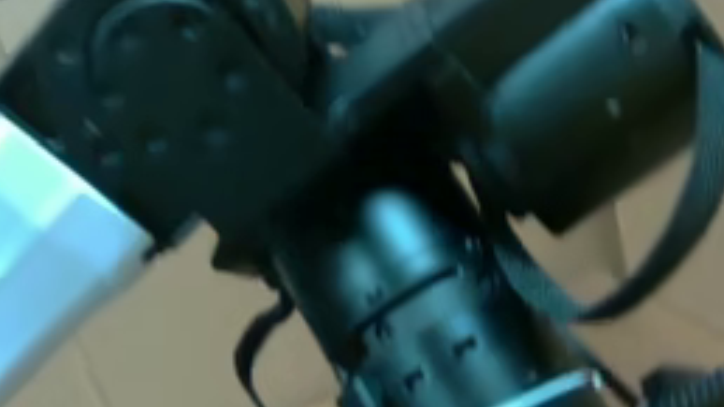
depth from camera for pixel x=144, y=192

Roughly 0.216 meters.

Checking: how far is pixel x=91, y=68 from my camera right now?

Roughly 0.204 meters.

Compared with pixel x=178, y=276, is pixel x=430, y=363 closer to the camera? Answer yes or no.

Yes.

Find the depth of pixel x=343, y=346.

Roughly 0.231 meters.

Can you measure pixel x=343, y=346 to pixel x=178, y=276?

Roughly 0.760 meters.

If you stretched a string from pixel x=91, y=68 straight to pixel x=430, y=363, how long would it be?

Roughly 0.104 meters.

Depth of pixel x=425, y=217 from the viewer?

Roughly 0.231 meters.

